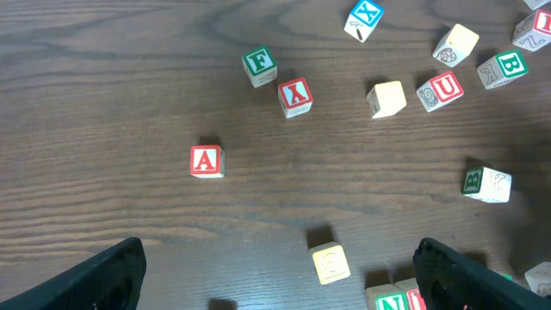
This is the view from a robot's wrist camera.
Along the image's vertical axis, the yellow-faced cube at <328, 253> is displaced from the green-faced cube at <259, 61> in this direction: down.
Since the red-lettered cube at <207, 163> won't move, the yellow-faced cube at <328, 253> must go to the left in the image to meet it.
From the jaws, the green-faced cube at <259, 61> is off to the left as seen in the photo.
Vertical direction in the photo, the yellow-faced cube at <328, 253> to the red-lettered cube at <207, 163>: up.
